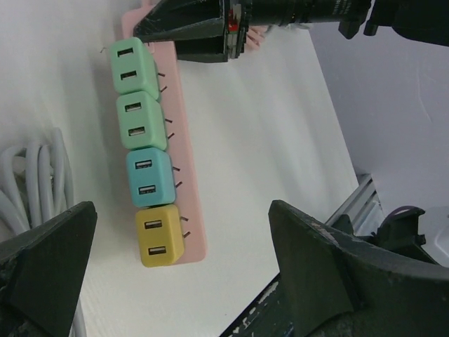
With a gradient filter shading the lower part of the frame, which of the pink power strip or the yellow plug receives heavier shading? Return JSON.
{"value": "the yellow plug"}
If this image loads line by line from the top down, which of the pink power strip or the yellow plug appears on screen first? Return JSON.
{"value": "the pink power strip"}
Of two statements, 'the yellow plug is left of the centre' and 'the yellow plug is right of the centre', which is false, the second or the first? Return JSON.
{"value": "the second"}
